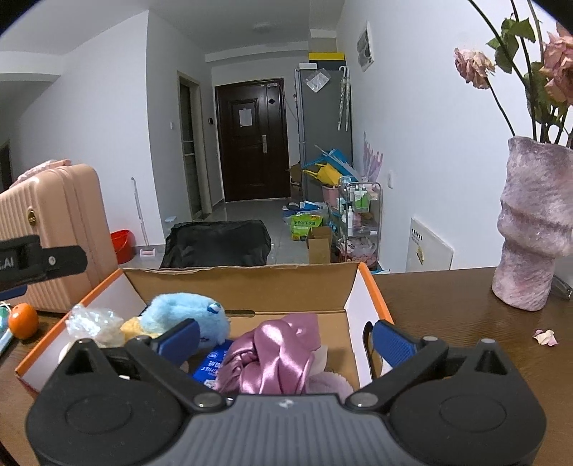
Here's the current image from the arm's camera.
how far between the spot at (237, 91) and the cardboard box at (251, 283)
459 cm
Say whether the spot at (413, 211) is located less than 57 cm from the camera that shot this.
no
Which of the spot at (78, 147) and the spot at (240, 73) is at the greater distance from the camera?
the spot at (240, 73)
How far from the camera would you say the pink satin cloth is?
14 cm
